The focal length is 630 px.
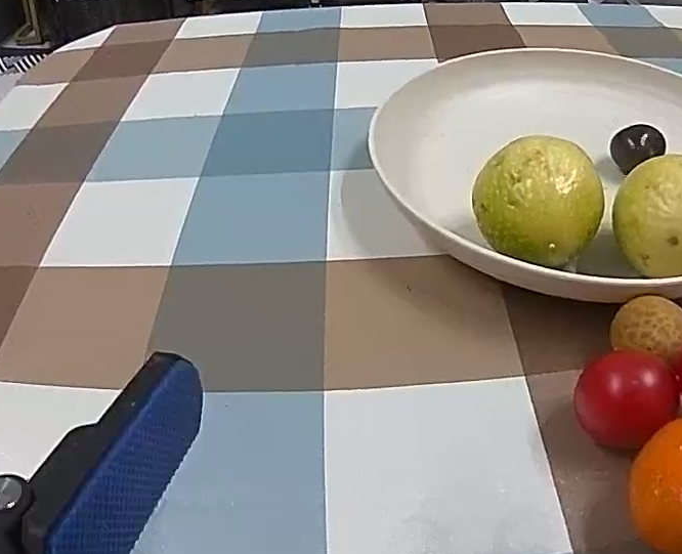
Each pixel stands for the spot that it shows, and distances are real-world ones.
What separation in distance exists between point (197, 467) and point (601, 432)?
4.70 inches

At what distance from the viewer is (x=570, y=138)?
0.982 ft

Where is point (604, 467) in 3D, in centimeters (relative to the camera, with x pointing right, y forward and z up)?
(7.5, 17.1, -5.9)

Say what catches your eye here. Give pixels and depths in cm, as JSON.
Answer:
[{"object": "round table", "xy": [235, 192], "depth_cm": 29.2}, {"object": "cream plate", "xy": [480, 94], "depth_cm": 32.3}]

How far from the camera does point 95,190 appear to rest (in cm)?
30.1

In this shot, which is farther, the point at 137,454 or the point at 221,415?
the point at 221,415

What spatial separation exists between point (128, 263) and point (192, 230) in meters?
0.03

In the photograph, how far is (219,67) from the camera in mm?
400

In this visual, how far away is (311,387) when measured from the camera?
0.21 metres

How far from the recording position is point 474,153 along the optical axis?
294 mm

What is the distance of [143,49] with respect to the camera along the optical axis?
0.43m

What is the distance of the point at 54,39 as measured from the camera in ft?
5.37

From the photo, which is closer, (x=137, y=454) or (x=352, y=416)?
(x=137, y=454)

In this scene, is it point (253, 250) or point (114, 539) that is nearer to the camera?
point (114, 539)

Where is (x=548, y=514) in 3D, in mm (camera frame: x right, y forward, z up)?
(55, 163, -69)

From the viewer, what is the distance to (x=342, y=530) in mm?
168

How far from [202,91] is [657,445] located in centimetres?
32.5

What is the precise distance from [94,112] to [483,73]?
23.8 cm
